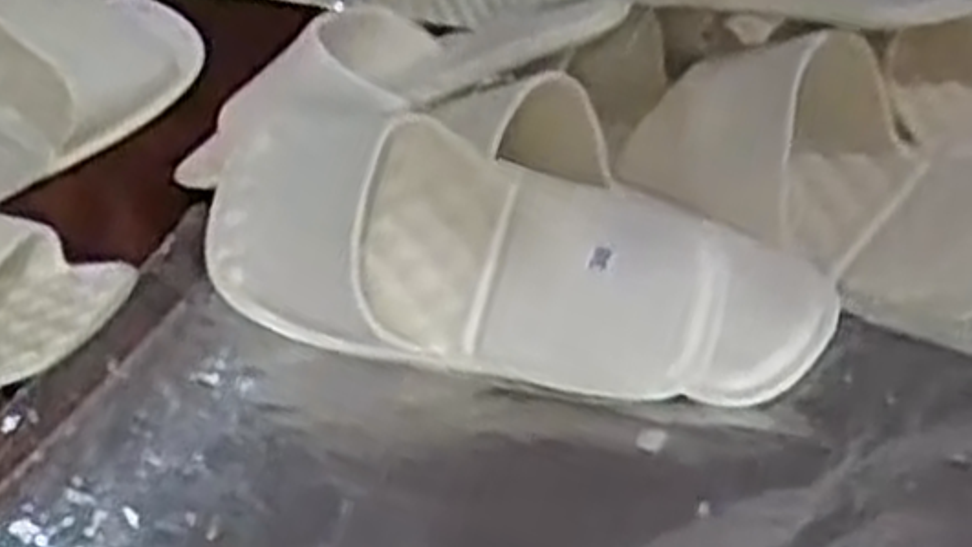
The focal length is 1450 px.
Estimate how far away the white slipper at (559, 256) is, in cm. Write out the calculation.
Opposite edges: (212, 202), (838, 314)
Actual size across the view: about 25.8 cm
Size in pixels = sqrt((838 - 212)^2 + (314 - 202)^2) = 636 px
Depth = focal length * actual size / size in pixels = 1450 * 25.8 / 636 = 58.8 cm
